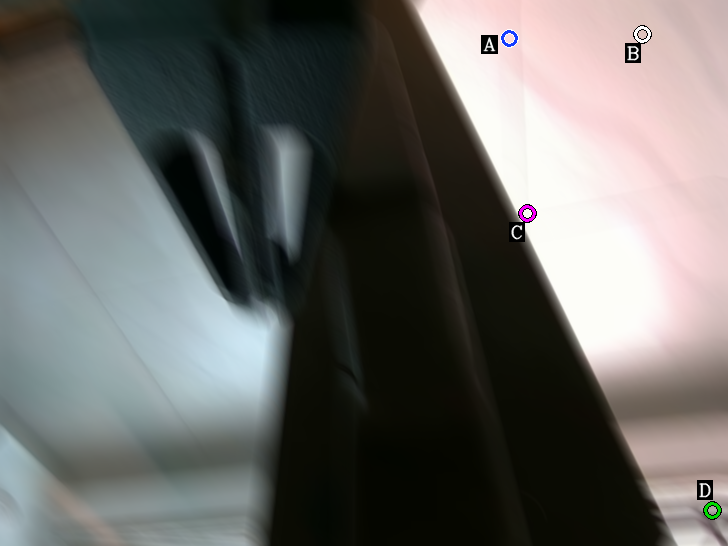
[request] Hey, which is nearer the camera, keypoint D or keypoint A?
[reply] Keypoint A
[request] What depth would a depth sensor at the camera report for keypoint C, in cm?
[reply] ~135.0 centimeters
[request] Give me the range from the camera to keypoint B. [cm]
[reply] ~111.4 centimeters
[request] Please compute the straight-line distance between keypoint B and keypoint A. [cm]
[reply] ~26.5 centimeters
